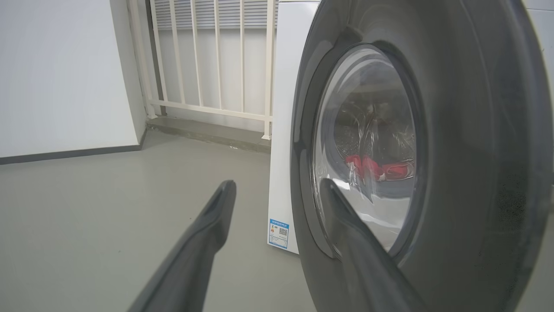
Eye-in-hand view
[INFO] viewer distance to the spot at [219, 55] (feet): 4
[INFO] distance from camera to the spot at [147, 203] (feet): 3
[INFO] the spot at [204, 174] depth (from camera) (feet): 4
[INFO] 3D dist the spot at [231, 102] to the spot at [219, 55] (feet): 1
